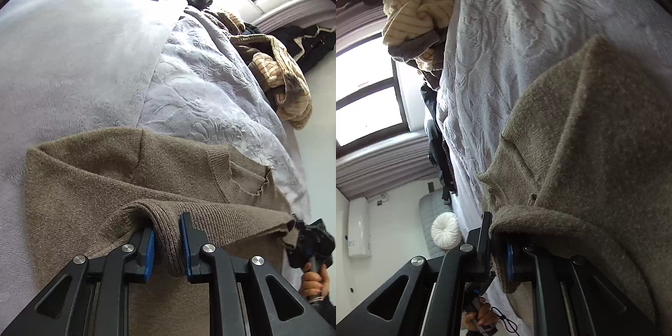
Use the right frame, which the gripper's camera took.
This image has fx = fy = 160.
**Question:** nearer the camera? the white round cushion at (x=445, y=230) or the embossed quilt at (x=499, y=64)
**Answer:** embossed quilt

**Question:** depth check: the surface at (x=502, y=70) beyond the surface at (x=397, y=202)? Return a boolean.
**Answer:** False

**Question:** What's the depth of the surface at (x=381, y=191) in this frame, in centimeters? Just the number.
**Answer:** 190

